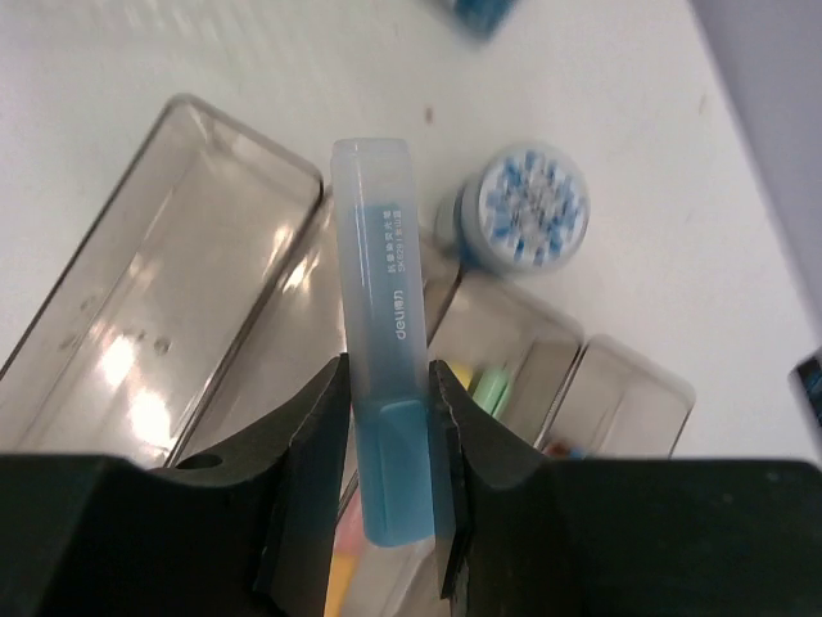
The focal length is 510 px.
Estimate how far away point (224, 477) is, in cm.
6.4
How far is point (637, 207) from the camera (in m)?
0.345
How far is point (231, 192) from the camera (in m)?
0.285
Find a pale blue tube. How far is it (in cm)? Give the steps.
Location: (378, 234)
Endpoints: (369, 139), (403, 543)
Apparent size = √((403 − 369)² + (543 − 139)²) = 405 px
Physical size ≈ 11.4 cm
Depth = focal length × physical size ÷ apparent size = 510 × 11.4 ÷ 405 = 14.4 cm
